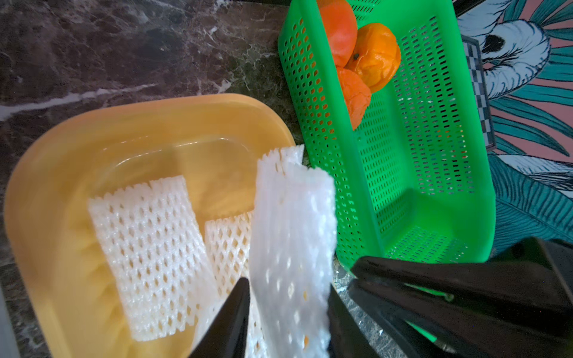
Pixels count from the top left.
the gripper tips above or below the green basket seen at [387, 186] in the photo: below
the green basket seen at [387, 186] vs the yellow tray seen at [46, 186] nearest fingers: the yellow tray
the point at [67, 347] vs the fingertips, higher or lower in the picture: lower
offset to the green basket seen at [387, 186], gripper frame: right by 0.170 m / down by 0.074 m / forward by 0.216 m
